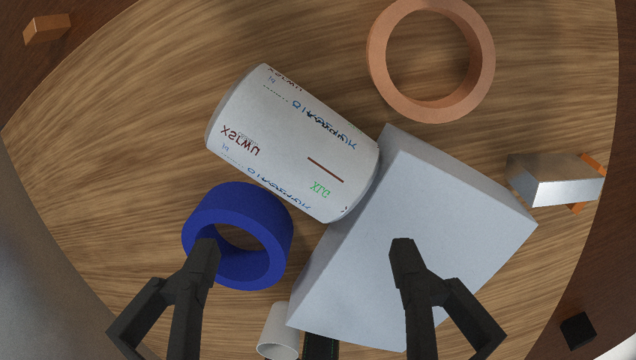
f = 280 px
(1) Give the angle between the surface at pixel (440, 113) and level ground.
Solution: 0 deg
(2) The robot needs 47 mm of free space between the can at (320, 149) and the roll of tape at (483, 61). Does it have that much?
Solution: No
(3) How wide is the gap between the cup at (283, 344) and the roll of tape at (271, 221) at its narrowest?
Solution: 75 mm
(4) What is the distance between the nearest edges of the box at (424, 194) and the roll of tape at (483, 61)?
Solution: 15 mm
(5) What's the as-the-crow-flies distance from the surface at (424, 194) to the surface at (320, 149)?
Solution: 81 mm
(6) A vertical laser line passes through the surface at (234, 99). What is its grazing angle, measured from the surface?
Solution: 64 deg
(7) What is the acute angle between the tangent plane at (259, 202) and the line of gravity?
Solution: 0 deg
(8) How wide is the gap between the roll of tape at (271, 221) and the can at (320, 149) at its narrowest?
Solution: 34 mm
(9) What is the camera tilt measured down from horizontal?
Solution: 61 deg
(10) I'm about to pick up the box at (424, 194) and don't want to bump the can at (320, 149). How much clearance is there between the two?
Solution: 3 mm
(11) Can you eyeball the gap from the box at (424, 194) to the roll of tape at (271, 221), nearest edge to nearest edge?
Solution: 27 mm
